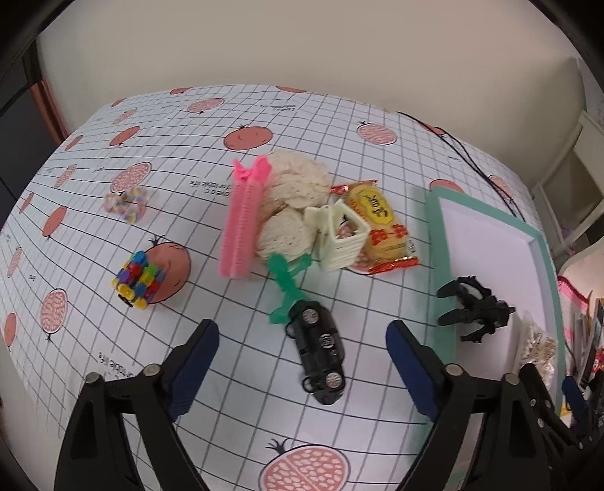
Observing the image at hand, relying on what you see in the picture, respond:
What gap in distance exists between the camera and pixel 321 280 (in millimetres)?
194

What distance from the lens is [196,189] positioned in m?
0.238

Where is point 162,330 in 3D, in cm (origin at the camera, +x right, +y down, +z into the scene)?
(-11.7, 5.9, 16.4)

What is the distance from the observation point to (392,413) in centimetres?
14.3

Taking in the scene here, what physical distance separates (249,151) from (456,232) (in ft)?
0.902

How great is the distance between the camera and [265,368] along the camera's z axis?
15.8 centimetres

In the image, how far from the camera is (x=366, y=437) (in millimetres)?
133

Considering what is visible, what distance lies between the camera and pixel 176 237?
8.13 inches

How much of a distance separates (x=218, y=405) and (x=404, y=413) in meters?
0.146

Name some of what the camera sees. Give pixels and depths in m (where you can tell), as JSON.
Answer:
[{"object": "coloured block cube", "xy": [139, 280], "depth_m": 0.154}, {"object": "pink comb-like strip", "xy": [244, 219], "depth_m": 0.175}, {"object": "cream toy basket", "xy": [338, 236]}, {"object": "black toy car", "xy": [320, 353], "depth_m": 0.136}, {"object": "checked tablecloth", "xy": [94, 212]}, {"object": "yellow snack packet", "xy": [383, 230], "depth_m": 0.189}]

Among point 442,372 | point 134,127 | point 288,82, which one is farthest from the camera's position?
point 288,82

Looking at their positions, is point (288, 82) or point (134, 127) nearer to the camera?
point (134, 127)

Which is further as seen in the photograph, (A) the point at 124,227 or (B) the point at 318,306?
(A) the point at 124,227

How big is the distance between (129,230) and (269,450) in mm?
256

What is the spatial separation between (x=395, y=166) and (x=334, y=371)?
0.865 ft

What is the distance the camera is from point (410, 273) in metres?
0.201

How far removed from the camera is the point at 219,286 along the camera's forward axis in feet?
0.611

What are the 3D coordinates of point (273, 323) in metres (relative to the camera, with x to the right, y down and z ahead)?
(-0.021, 0.048, 0.172)
